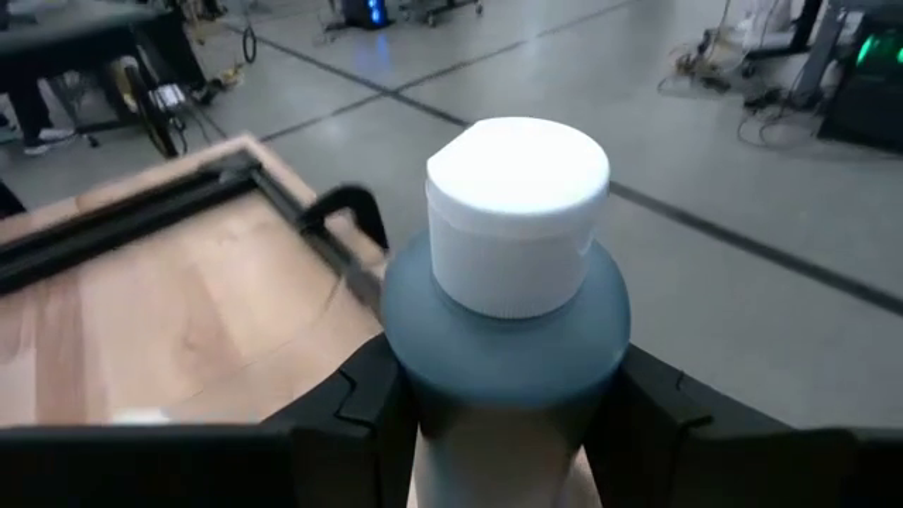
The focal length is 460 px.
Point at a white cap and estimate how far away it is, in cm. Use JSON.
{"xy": [518, 174], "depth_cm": 6.7}
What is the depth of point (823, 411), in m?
1.129
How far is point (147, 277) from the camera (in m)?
0.431
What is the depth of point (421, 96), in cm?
307.7
